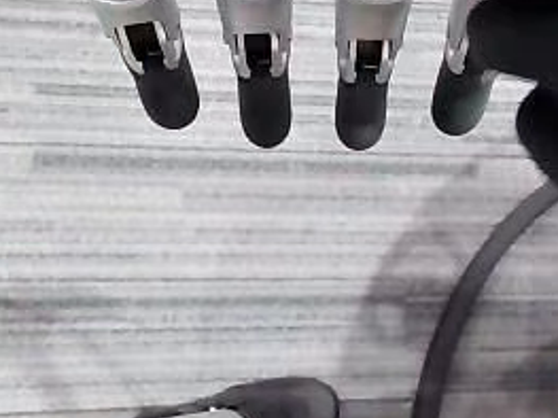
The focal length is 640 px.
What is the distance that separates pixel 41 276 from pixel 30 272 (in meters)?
0.01

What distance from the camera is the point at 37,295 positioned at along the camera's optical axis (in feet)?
2.11

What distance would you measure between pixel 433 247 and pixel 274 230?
0.559 ft

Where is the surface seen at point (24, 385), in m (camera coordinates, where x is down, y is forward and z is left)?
(0.171, 0.621, 0.244)

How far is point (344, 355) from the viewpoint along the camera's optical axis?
63.5 cm

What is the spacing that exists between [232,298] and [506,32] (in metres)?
0.59

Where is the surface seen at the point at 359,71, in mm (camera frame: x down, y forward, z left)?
(-39, 191, -24)

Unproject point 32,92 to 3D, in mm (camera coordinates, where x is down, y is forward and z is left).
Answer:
(-114, 696, 247)

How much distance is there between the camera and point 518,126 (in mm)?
75

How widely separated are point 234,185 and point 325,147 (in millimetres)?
106

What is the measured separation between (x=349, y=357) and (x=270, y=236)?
0.488 ft

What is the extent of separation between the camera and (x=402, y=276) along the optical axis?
0.66 m

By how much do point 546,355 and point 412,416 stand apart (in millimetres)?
160

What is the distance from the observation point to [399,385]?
62.8 cm

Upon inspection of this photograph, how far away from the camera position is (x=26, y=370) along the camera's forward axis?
62.5 cm

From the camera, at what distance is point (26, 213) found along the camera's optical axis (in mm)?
664

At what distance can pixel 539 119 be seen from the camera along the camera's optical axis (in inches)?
2.76

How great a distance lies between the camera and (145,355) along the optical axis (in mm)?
630
